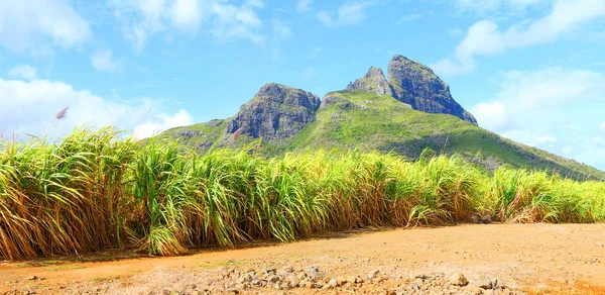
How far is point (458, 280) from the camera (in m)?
2.90
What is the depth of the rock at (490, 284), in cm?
288.9
